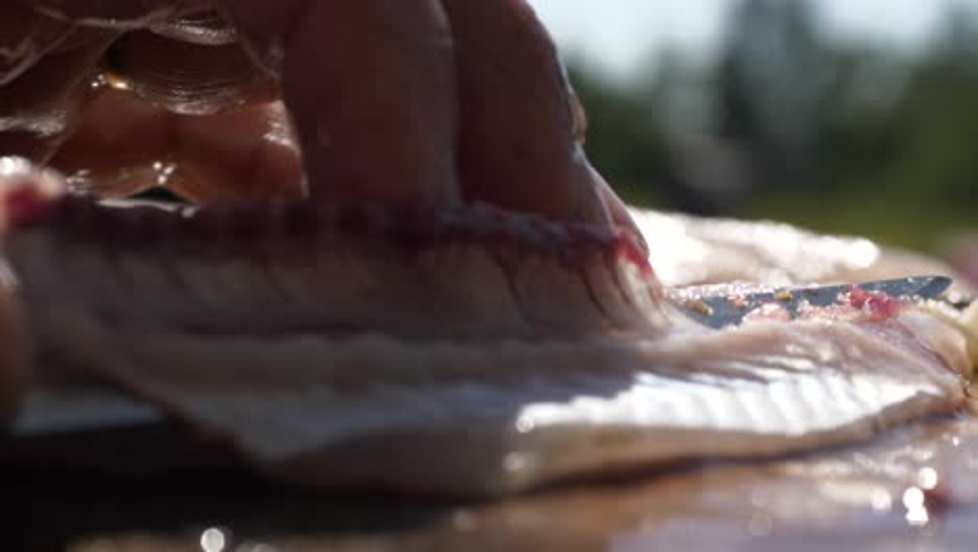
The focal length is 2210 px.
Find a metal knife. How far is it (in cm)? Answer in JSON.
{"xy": [797, 297], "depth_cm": 36.4}
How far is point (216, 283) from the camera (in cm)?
28.2
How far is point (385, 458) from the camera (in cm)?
26.1
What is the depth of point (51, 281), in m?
0.27
